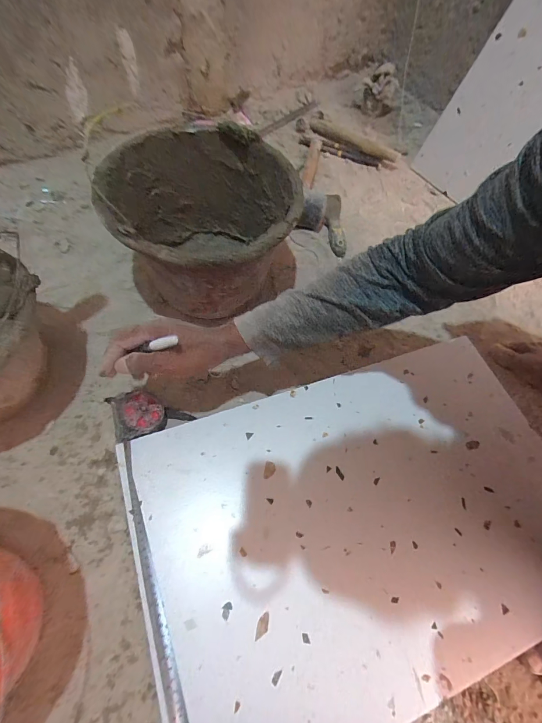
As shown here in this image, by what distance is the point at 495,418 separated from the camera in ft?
1.747

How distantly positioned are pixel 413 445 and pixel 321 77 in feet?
3.616

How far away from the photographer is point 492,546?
0.445m

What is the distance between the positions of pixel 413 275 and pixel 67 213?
0.705m

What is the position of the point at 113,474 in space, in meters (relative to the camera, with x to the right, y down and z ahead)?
(-0.220, 0.157, 0.469)

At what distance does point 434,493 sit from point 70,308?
65.7 centimetres

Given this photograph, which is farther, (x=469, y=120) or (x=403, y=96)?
(x=403, y=96)

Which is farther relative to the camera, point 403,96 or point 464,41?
point 403,96

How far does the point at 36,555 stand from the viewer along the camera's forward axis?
16.59 inches

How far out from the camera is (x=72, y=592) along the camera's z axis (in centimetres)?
40.6

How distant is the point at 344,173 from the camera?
0.846 metres

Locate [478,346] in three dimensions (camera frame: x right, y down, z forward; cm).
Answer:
(37.1, -2.6, 60.0)

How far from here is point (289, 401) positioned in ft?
1.683

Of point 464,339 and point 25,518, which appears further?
point 464,339

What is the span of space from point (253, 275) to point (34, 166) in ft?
2.045

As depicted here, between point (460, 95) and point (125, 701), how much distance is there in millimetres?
1178

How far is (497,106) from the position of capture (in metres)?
0.683

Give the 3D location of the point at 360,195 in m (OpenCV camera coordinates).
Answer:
(0.214, -0.397, 0.805)

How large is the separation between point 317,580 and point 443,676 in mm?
167

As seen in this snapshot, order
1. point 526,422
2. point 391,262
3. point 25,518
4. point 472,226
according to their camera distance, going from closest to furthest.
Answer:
point 472,226 → point 391,262 → point 25,518 → point 526,422

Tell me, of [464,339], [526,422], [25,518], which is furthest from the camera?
[464,339]

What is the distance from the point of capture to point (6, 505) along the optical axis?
443 millimetres

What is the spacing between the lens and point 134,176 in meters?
0.533
